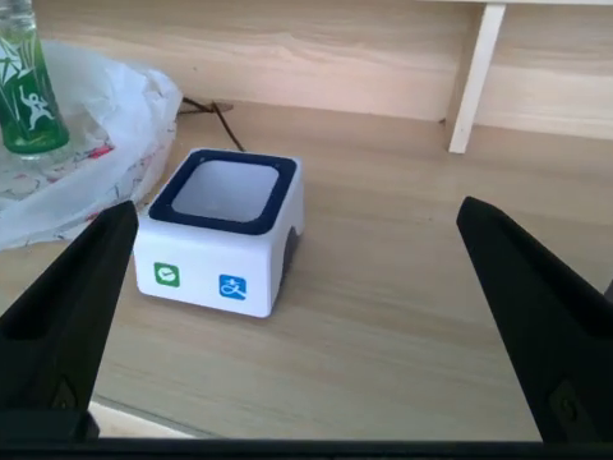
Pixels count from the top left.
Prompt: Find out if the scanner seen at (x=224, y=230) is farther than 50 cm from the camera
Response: no

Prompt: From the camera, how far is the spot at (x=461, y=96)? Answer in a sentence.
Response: From the lens, the spot at (x=461, y=96) is about 48.8 cm away.

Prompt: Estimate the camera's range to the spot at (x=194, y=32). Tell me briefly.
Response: The camera depth at the spot at (x=194, y=32) is 60.4 cm.

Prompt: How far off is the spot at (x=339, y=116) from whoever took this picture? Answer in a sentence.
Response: The distance between the camera and the spot at (x=339, y=116) comes out to 59.9 cm.

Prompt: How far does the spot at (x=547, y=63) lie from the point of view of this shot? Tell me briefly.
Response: The camera depth at the spot at (x=547, y=63) is 52.3 cm.

